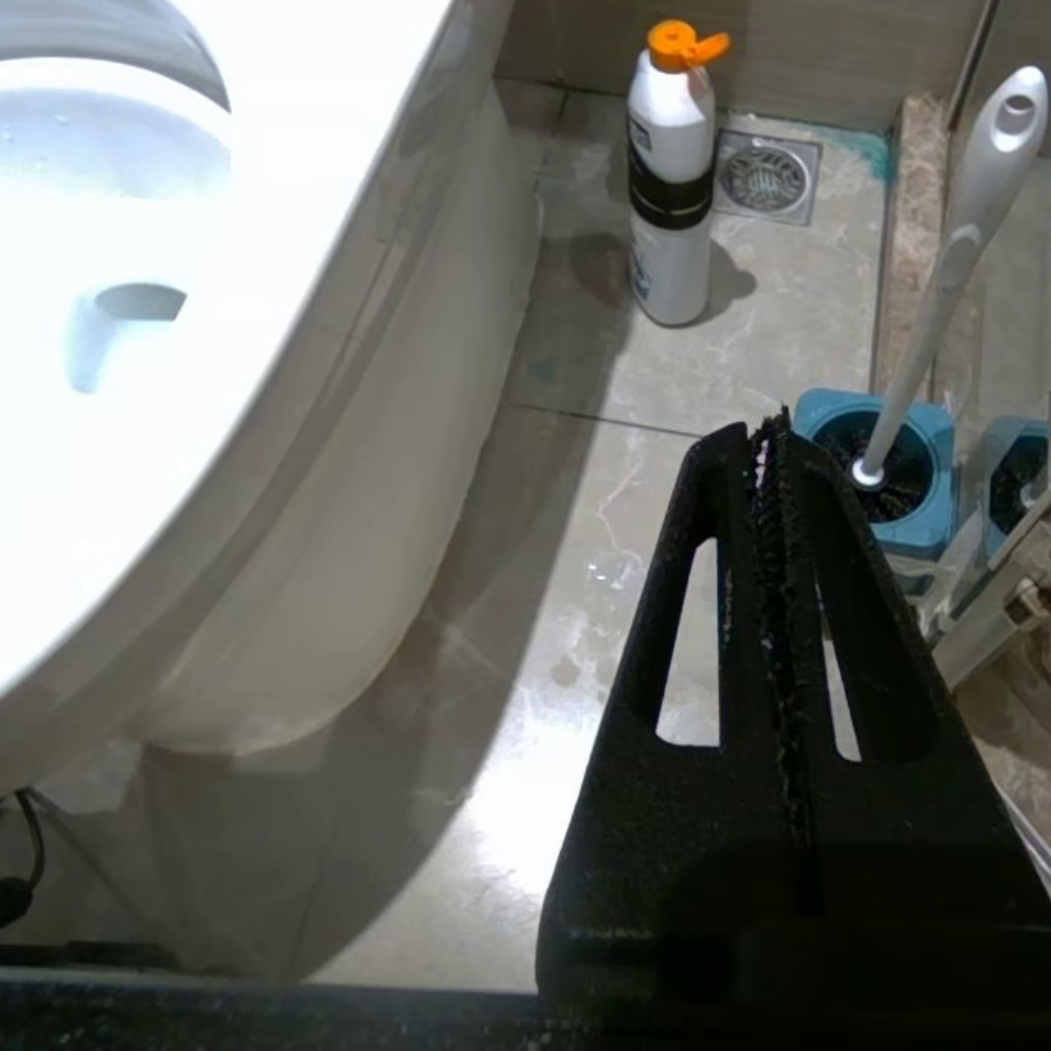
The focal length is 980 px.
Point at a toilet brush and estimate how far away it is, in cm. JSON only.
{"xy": [887, 446], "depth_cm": 58.9}
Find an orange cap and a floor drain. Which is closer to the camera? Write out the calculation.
Orange cap: pixel (678, 52), depth ≈ 64.2 cm
Floor drain: pixel (766, 166), depth ≈ 94.6 cm
Depths: 64.2 < 94.6
Closer to the camera: orange cap
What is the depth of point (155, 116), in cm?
50.3
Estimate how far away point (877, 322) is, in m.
0.86
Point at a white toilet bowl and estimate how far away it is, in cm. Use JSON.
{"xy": [112, 222], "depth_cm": 56.6}
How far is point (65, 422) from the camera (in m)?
0.56
